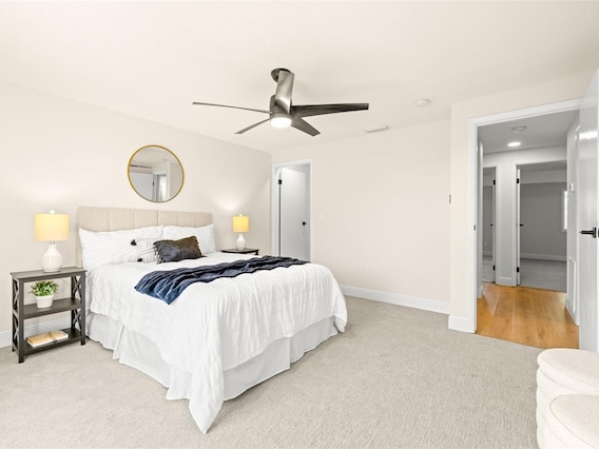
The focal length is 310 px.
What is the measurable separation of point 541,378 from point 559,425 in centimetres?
51

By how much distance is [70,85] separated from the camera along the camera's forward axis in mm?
2895

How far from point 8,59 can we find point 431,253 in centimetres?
487

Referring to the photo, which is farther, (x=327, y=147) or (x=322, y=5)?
(x=327, y=147)

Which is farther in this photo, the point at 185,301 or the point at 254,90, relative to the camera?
the point at 254,90

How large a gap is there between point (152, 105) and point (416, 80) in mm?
2801

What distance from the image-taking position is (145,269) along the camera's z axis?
2.83 m

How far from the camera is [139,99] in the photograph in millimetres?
3252

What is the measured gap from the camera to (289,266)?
2956 millimetres

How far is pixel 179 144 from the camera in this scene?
430 centimetres

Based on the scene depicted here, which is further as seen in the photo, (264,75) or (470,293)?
(470,293)

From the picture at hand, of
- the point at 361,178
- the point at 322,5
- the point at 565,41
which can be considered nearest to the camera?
the point at 322,5

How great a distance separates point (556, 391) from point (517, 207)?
199 inches

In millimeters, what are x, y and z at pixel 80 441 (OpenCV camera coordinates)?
(-1171, 1157, 1591)

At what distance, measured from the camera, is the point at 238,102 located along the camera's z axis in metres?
3.34

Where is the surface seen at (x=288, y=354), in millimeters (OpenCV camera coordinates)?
(-96, 1054, 2497)

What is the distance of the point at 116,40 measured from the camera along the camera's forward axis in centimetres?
219

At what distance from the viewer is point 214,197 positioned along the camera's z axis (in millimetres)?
4828

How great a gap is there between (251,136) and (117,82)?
84.7 inches

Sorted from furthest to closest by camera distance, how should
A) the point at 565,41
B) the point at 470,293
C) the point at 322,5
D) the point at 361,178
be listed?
the point at 361,178 → the point at 470,293 → the point at 565,41 → the point at 322,5

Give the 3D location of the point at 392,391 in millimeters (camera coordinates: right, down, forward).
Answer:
(646, 1167, 2190)

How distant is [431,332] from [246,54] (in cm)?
325

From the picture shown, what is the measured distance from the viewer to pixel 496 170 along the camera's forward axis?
5.88 meters
